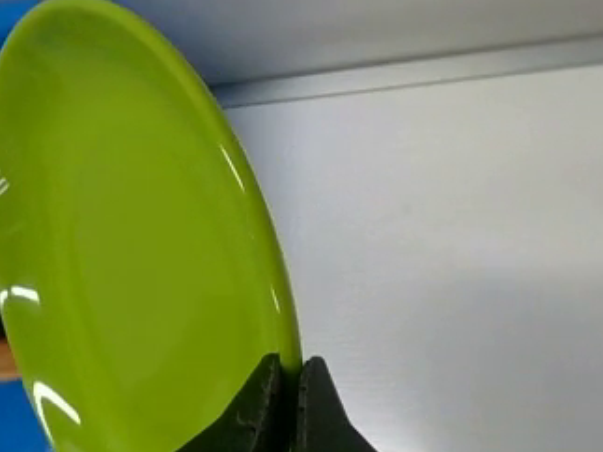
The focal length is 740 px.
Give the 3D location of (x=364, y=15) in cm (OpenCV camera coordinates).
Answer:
(4.8, -15.9, 56.7)

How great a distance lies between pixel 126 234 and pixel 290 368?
0.093m

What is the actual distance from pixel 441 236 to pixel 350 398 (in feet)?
0.457

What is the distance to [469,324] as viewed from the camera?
521 millimetres

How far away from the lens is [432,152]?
578mm

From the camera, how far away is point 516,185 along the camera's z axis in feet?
1.784

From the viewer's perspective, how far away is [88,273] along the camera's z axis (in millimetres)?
228

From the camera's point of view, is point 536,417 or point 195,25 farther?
point 195,25

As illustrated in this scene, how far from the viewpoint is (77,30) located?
0.184m

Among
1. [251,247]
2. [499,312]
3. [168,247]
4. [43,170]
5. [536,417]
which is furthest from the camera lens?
[499,312]

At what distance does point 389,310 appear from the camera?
21.49 inches

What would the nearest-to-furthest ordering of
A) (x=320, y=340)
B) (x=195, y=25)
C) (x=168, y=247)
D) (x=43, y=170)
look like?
1. (x=168, y=247)
2. (x=43, y=170)
3. (x=320, y=340)
4. (x=195, y=25)

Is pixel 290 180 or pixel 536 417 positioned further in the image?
pixel 290 180

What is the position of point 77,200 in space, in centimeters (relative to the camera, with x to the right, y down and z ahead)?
(-6.7, -0.7, 22.4)

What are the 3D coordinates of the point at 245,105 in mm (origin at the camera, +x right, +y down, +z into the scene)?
(-49, -106, 660)

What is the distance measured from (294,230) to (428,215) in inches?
4.33

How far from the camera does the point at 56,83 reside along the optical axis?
0.205 m

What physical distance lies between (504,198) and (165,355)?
391 millimetres

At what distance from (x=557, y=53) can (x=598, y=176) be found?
0.362ft

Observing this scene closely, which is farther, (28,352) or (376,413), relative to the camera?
(376,413)

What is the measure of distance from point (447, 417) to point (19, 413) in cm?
36.8

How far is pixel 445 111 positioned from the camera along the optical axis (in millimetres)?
586

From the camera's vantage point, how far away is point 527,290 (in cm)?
51.4
